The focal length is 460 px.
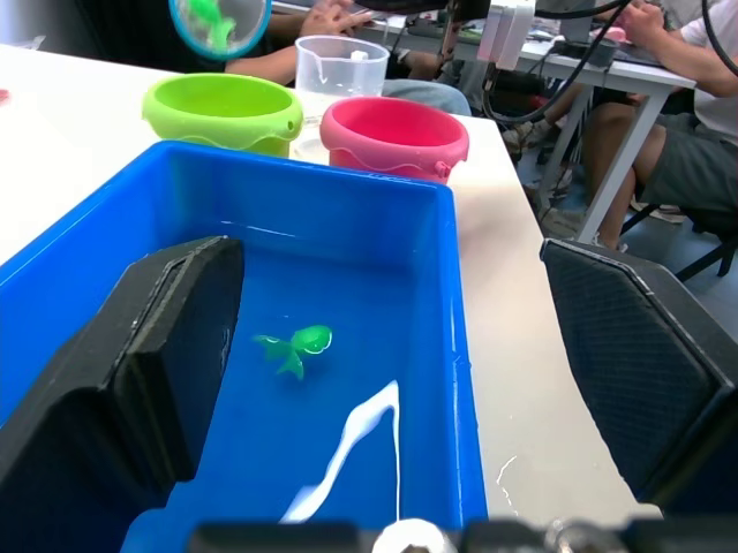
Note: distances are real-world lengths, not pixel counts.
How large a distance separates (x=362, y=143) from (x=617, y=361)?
0.258m

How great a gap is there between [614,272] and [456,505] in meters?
0.074

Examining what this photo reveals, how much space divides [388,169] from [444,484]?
21.9cm

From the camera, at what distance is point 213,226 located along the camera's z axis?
307 mm

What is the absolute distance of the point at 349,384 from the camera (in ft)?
0.732

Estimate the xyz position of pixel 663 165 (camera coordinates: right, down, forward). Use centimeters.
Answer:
(81.1, -30.0, 122.3)

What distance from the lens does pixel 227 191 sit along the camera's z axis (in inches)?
11.61

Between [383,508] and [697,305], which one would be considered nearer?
[697,305]

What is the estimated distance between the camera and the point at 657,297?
6.6 centimetres

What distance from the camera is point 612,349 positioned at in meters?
0.073

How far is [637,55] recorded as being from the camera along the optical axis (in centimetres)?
114.0

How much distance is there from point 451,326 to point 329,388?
0.075 meters

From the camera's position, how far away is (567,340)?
0.089m

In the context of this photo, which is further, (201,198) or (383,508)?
(201,198)

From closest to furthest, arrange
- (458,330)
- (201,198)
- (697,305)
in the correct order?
(697,305) → (458,330) → (201,198)

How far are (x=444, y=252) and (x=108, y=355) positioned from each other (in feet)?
0.599

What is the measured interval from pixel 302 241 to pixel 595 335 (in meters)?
0.246

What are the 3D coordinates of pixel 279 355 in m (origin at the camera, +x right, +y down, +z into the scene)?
(-0.044, 0.041, 0.230)

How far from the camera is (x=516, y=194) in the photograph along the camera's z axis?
45.4cm

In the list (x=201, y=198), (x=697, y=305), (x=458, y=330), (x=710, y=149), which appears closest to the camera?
(x=697, y=305)

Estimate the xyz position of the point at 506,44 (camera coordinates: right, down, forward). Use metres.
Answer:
(0.110, -0.182, 0.354)

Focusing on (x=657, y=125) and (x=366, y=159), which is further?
(x=657, y=125)

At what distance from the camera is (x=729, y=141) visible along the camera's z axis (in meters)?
1.192
